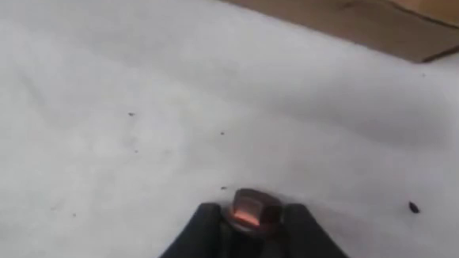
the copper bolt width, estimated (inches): 0.6
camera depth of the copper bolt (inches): 4.4
